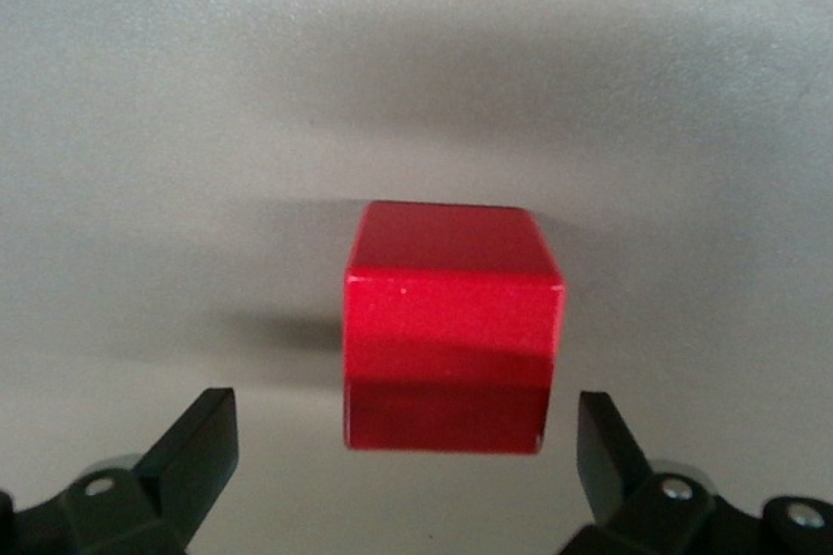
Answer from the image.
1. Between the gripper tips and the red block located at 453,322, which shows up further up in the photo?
the red block located at 453,322
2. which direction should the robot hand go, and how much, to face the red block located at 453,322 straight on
0.5 inches to the right; 1.6 inches up
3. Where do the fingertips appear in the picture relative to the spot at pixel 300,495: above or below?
above
